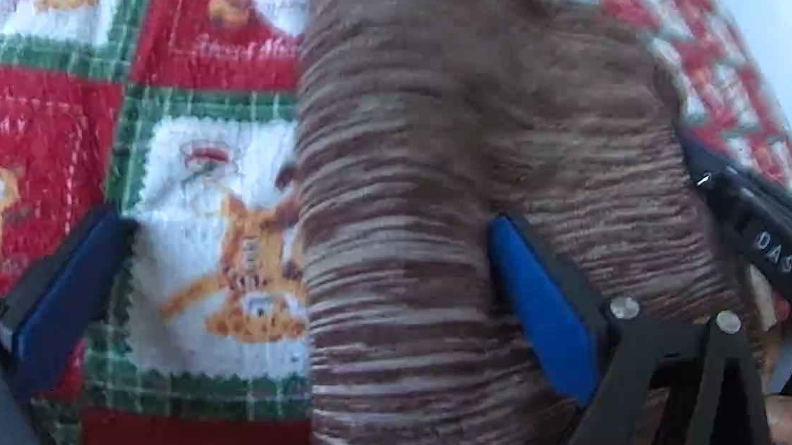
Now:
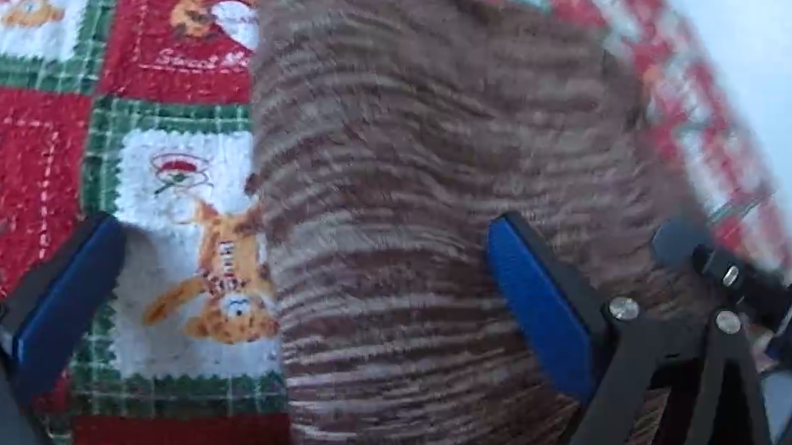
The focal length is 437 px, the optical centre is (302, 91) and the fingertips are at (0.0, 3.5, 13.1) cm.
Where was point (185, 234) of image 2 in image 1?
[208, 227]
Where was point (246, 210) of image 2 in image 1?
[275, 204]
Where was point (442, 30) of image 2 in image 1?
[497, 21]
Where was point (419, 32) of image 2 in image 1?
[476, 22]
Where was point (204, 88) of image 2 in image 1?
[240, 74]
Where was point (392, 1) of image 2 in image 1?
out of view
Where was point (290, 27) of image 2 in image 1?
[352, 5]
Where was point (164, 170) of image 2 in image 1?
[193, 158]
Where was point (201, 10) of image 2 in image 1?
out of view
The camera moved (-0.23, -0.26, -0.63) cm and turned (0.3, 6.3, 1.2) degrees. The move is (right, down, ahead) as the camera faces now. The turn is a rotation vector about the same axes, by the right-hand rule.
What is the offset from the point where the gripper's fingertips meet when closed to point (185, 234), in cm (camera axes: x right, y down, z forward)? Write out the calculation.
Same point in image 1: (208, 227)
Lens distortion: too large to triangulate
Depth by eye ≈ 11.2 cm
Right of the camera ≈ -3.2 cm
Down from the camera ≈ 3.9 cm
Offset = (right, down, depth) - fingertips = (-3.2, 3.9, 11.2) - (0.0, 3.5, 13.1) = (-3.2, 0.4, -1.9) cm
Would closing now pinch that exact spot? maybe
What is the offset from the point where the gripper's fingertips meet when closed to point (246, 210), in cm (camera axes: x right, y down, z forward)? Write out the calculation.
Same point in image 1: (275, 204)
Lens distortion: too large to triangulate
Depth by eye ≈ 12.3 cm
Right of the camera ≈ -1.6 cm
Down from the camera ≈ 3.5 cm
Offset = (right, down, depth) - fingertips = (-1.6, 3.5, 12.3) - (0.0, 3.5, 13.1) = (-1.6, 0.0, -0.8) cm
Would closing now pinch that exact spot? yes
